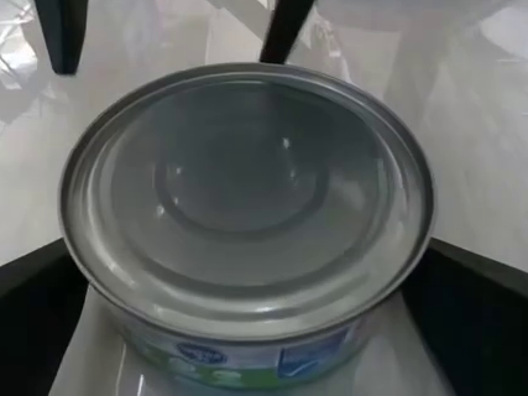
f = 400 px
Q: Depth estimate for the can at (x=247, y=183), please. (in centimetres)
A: 9.5 centimetres
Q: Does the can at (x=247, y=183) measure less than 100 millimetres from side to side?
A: yes
